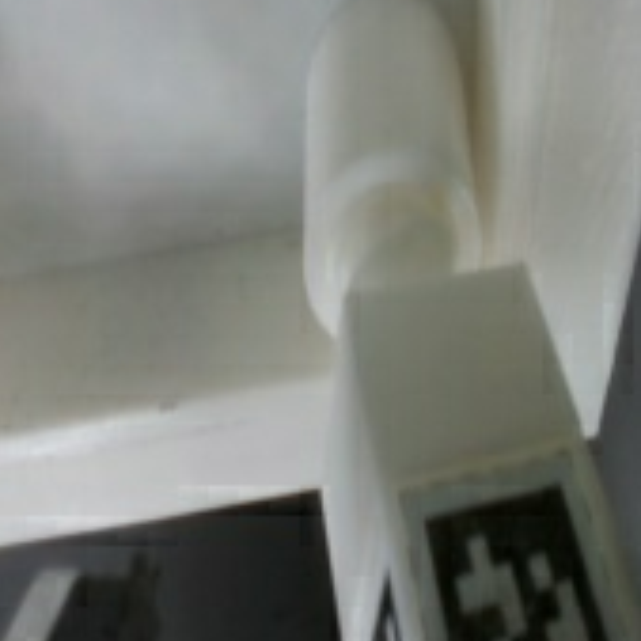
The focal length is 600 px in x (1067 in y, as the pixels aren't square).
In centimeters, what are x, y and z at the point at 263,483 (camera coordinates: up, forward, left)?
(-2.3, 15.0, 1.4)

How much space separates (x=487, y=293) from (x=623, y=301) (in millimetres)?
44

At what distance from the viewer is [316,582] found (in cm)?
24.3

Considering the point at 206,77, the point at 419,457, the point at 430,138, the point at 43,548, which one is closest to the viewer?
the point at 419,457

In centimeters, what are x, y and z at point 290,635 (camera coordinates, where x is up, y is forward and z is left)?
(-7.8, 26.7, 1.3)

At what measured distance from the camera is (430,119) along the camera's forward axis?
0.10m

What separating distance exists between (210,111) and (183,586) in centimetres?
14.2

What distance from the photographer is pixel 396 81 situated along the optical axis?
107 millimetres

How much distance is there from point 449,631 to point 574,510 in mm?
21

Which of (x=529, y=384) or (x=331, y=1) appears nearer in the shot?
(x=529, y=384)

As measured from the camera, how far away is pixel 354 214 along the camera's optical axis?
105mm

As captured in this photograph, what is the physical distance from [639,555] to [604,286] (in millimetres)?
155

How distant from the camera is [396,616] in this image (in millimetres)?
78

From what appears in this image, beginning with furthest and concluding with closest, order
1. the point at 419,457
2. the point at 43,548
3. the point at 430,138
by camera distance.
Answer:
the point at 43,548 → the point at 430,138 → the point at 419,457

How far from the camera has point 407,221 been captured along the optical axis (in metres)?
0.10

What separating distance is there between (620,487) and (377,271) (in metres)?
0.15

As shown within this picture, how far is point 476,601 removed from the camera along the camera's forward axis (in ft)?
0.25

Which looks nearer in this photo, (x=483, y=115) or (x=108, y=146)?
(x=483, y=115)

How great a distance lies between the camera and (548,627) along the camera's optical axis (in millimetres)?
75

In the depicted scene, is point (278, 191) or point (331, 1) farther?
point (278, 191)

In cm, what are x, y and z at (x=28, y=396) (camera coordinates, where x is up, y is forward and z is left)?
(-1.0, 14.2, 6.6)

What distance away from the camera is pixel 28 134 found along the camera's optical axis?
132 millimetres

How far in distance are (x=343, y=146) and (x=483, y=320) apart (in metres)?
0.03
